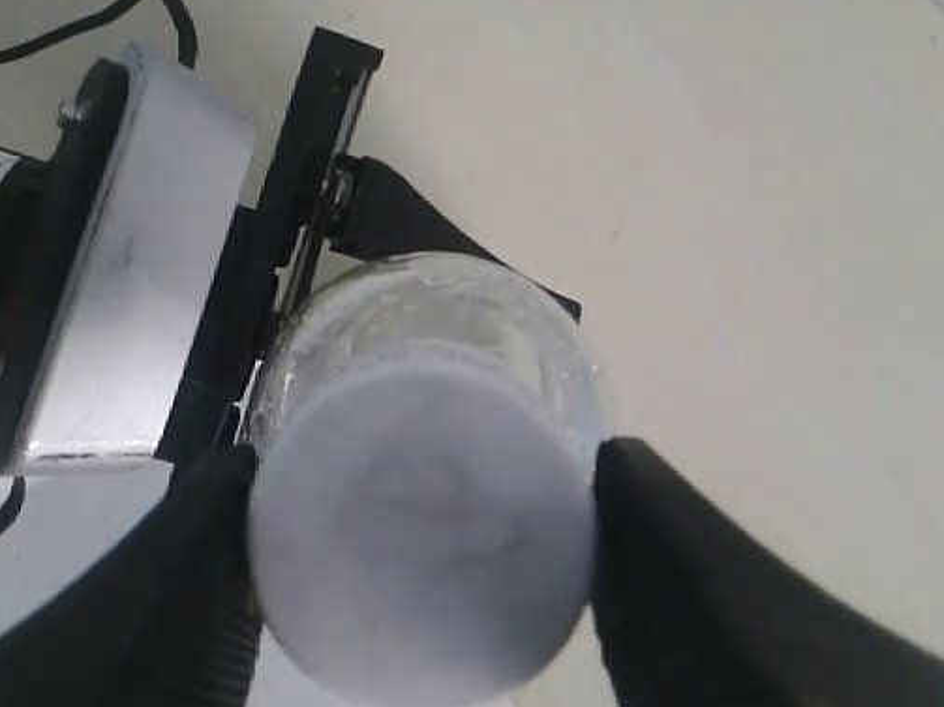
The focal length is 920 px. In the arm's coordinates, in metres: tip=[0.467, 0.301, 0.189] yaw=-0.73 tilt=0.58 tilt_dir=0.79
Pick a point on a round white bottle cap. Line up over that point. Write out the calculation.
Round white bottle cap: pixel (419, 561)
Going straight down, the gripper lands at: (428, 510)
Gap right in the image ≈ -0.002 m
Gap up in the image ≈ -0.005 m
Image right, in the arm's axes = (cos(yaw), sin(yaw)) = (cos(-0.73), sin(-0.73)) = (0.745, -0.667)
Image up, in the arm's axes = (-sin(yaw), cos(yaw)) = (0.667, 0.745)
Move = gap right × image right + gap up × image up = -0.002 × (0.745, -0.667) + (-0.005) × (0.667, 0.745) = (-0.005, -0.002) m
Goal = tip + move = (0.467, 0.301) + (-0.005, -0.002) = (0.462, 0.299) m
Length of the move = √((-0.005)² + (-0.002)²) = 0.005 m
Lined up before moving (within 0.02 m)? 0.005 < 0.02, so yes
